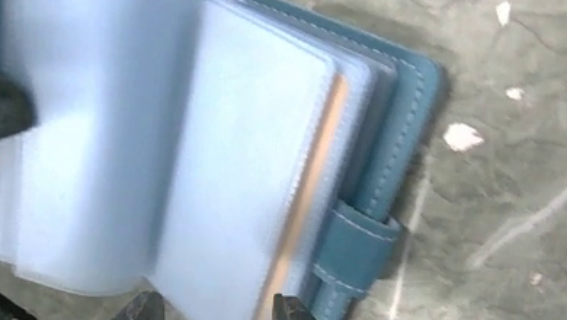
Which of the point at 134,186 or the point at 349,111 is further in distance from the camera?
the point at 134,186

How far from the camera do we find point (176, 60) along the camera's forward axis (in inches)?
6.92

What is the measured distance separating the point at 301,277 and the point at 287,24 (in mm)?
66

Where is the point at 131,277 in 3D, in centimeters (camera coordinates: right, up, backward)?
(-5.0, -3.8, -20.1)

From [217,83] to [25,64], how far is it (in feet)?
0.174

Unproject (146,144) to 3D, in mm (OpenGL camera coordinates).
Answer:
(-40, 4, -182)

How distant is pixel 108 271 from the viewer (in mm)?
196

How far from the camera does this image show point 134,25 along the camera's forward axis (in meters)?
0.166

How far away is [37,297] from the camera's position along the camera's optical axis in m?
0.260

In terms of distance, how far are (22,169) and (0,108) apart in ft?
0.071

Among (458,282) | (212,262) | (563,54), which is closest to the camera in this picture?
(563,54)

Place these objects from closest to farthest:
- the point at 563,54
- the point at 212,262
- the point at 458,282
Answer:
the point at 563,54 < the point at 458,282 < the point at 212,262

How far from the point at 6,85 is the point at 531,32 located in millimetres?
131

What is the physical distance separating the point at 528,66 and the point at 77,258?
0.135 m

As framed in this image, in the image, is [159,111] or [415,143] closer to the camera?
[415,143]

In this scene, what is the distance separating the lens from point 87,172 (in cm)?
18.1

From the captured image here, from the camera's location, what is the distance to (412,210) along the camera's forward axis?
16.5cm

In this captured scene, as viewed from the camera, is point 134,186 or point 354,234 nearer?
point 354,234

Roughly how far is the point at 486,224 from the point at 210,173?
7.5cm

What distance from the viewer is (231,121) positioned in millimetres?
171

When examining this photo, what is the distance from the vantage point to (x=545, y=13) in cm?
14.2

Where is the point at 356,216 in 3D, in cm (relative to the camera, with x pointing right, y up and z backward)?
(1.8, -1.4, -15.9)

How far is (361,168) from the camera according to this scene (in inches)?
6.32
